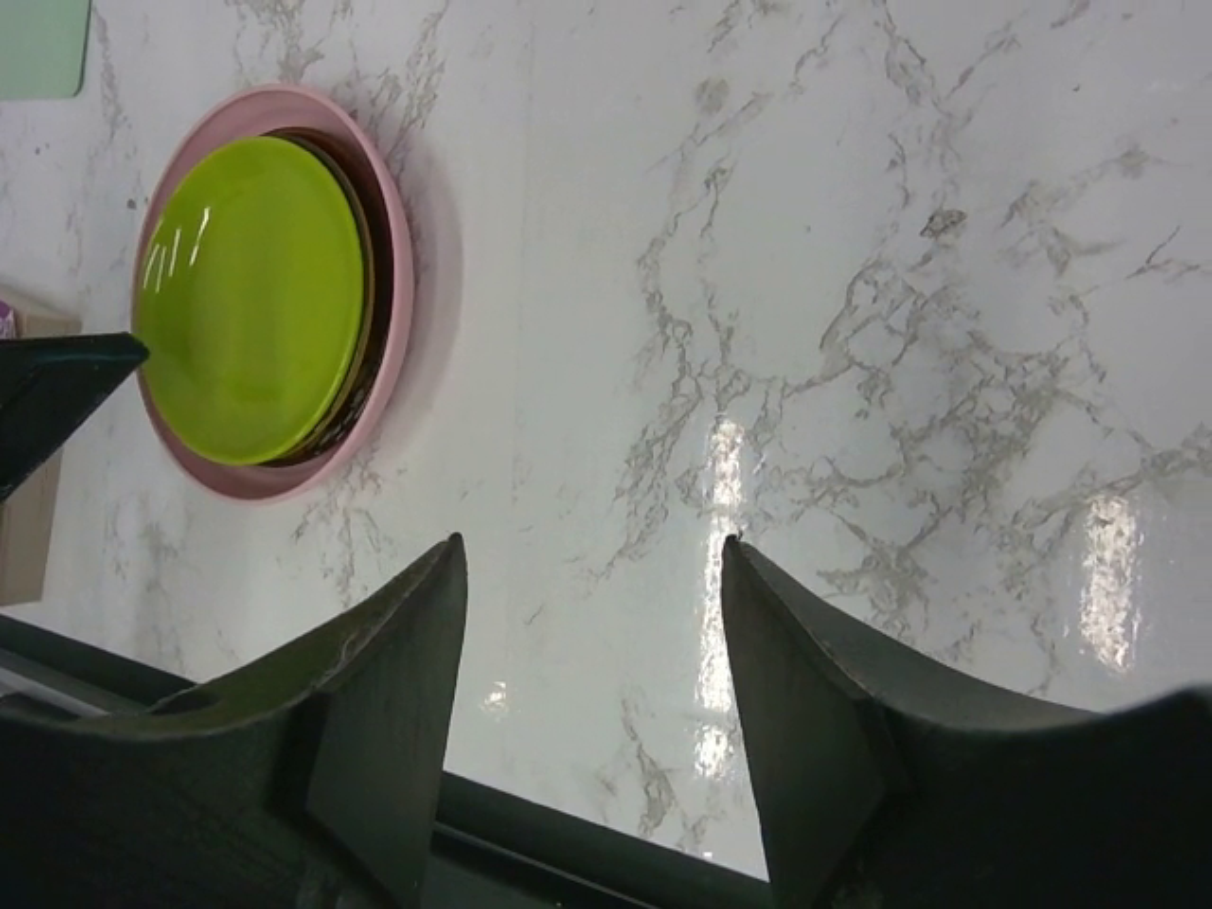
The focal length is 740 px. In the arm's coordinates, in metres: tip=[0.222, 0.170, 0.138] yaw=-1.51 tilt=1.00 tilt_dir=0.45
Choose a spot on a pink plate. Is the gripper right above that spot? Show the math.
Pink plate: at (267, 108)
Going straight down, the gripper lands at: (774, 523)
Offset right in the image ≈ -0.230 m
Offset up in the image ≈ 0.190 m
Image right, in the arm's axes = (cos(yaw), sin(yaw)) = (cos(-1.51), sin(-1.51)) = (0.061, -0.998)
Image up, in the arm's axes = (-sin(yaw), cos(yaw)) = (0.998, 0.061)
Move = offset right * image right + offset up * image up = -0.230 * (0.061, -0.998) + 0.190 * (0.998, 0.061) = (0.176, 0.241) m
Target = tip + move = (0.222, 0.170) + (0.176, 0.241) = (0.398, 0.411) m
Distance to move = sqrt(0.176^2 + 0.241^2) = 0.298 m
Lined up (within 0.02 m)? 0.298 >= 0.02, so no
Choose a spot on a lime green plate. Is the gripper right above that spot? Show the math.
Lime green plate: at (250, 292)
Going straight down, the gripper lands at: (774, 523)
Offset right in the image ≈ -0.252 m
Offset up in the image ≈ 0.108 m
Image right, in the arm's axes = (cos(yaw), sin(yaw)) = (cos(-1.51), sin(-1.51)) = (0.061, -0.998)
Image up, in the arm's axes = (-sin(yaw), cos(yaw)) = (0.998, 0.061)
Move = offset right * image right + offset up * image up = -0.252 * (0.061, -0.998) + 0.108 * (0.998, 0.061) = (0.092, 0.258) m
Target = tip + move = (0.222, 0.170) + (0.092, 0.258) = (0.314, 0.428) m
Distance to move = sqrt(0.092^2 + 0.258^2) = 0.274 m
Lined up (within 0.02 m)? 0.274 >= 0.02, so no
